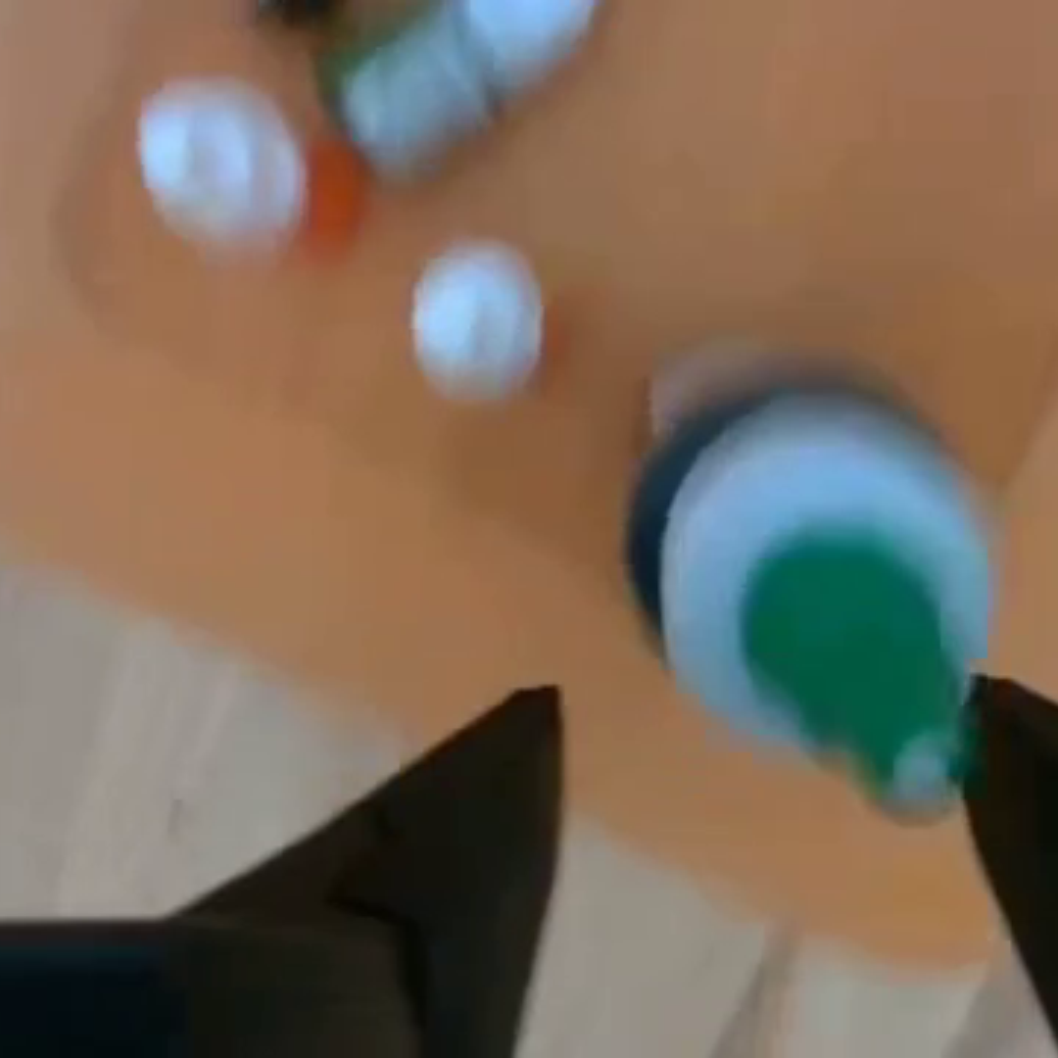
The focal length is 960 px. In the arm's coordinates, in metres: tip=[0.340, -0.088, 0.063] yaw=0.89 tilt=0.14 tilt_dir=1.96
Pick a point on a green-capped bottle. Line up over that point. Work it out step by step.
Green-capped bottle: at (812, 565)
Spot straight below the gripper: (696, 555)
Offset right in the image ≈ 0.000 m
Offset up in the image ≈ 0.023 m
Image right, in the arm's axes = (cos(yaw), sin(yaw)) = (cos(0.89), sin(0.89)) = (0.629, 0.777)
Image up, in the arm's axes = (-sin(yaw), cos(yaw)) = (-0.777, 0.629)
Move = offset right * image right + offset up * image up = 0.000 * (0.629, 0.777) + 0.023 * (-0.777, 0.629) = (-0.018, 0.014) m
Target = tip + move = (0.340, -0.088) + (-0.018, 0.014) = (0.322, -0.074) m
Distance to move = sqrt((-0.018)^2 + 0.014^2) = 0.023 m
Already lined up (within 0.02 m)? 0.023 >= 0.02, so no
